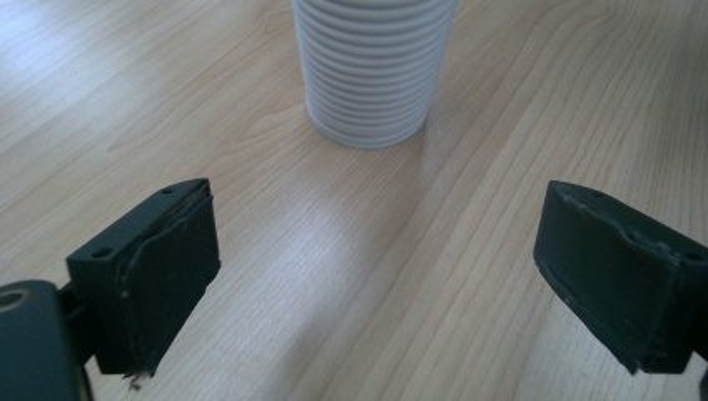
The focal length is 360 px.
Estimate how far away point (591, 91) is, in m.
0.224
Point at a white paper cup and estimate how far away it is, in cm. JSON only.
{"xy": [373, 42], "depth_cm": 14.3}
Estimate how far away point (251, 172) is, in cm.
19.3
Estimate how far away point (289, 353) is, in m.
0.151
